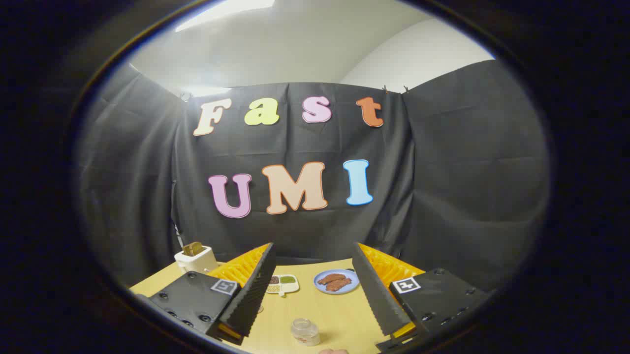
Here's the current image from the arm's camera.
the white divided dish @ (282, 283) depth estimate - 21.6 inches
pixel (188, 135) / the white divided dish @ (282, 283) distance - 49.6 inches
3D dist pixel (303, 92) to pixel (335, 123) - 13.8 inches
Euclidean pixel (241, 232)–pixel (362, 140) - 38.4 inches
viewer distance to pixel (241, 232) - 33.9 inches
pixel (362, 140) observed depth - 36.7 inches
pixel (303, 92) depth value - 36.2 inches
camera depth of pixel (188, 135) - 34.0 inches
